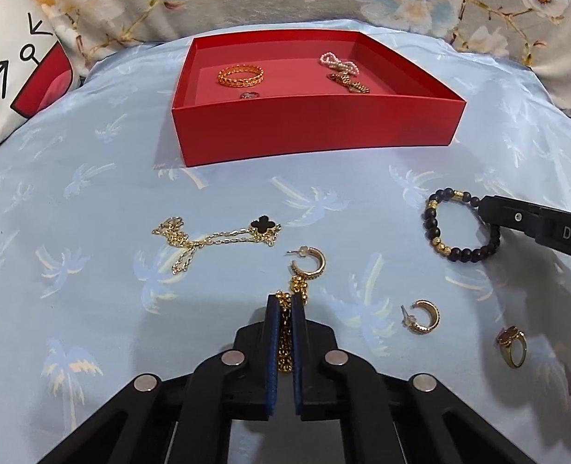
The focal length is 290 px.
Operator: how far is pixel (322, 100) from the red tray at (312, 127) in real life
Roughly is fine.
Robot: Roughly 22 mm.
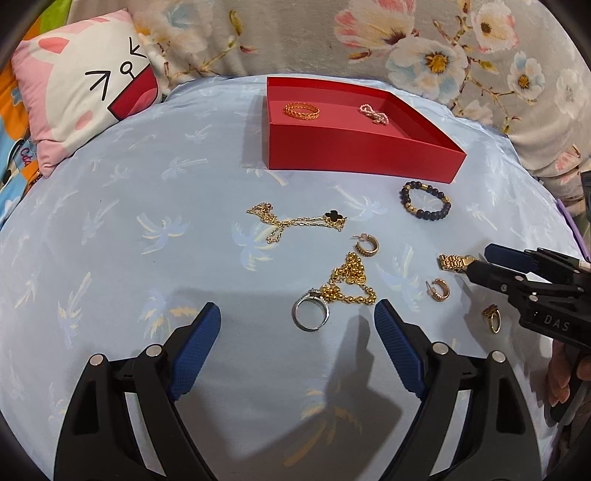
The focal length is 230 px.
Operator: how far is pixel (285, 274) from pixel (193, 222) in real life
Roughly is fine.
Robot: Roughly 83 mm.
